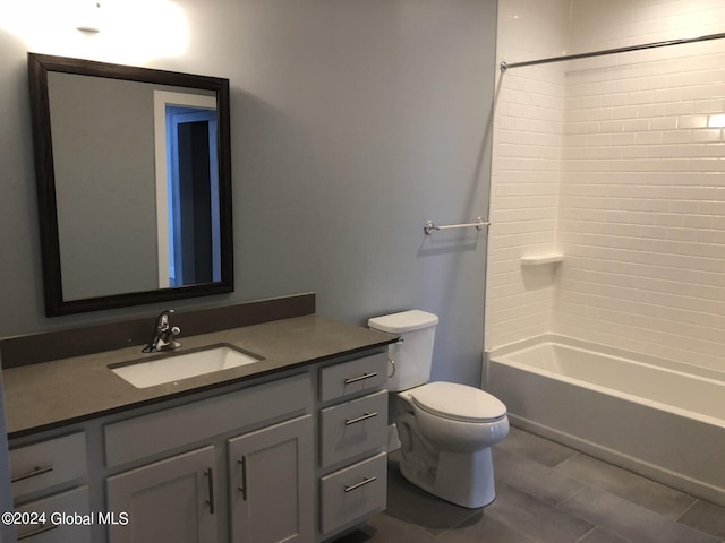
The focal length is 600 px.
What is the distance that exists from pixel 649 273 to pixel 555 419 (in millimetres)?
1050

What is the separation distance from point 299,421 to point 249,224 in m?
0.84

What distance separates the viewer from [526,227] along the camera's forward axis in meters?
3.72

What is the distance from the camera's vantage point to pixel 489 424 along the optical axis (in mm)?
2543

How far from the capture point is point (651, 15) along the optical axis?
11.2 feet

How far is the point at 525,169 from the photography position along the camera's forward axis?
3639mm

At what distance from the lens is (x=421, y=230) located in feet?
10.2

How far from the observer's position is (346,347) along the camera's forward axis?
84.6 inches

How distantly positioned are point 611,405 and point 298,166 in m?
1.96

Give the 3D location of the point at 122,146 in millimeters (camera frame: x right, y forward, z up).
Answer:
(-821, 2051, 429)

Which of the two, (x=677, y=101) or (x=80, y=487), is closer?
(x=80, y=487)

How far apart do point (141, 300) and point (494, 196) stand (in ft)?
6.96

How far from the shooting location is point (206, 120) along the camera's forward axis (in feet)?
7.35

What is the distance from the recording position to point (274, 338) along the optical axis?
227 cm

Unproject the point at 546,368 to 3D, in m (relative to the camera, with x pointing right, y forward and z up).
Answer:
(1.20, 3.91, -0.63)

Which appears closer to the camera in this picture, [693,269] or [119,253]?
[119,253]

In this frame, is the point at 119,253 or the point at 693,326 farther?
the point at 693,326

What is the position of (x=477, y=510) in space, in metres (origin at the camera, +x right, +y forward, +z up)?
(0.50, 2.61, -1.04)

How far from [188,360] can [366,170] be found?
122 cm

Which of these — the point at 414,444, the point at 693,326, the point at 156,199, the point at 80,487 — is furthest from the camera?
the point at 693,326

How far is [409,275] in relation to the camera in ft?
10.1

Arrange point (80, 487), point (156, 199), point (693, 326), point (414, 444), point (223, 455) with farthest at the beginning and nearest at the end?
point (693, 326) → point (414, 444) → point (156, 199) → point (223, 455) → point (80, 487)

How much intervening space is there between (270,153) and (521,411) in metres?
2.09
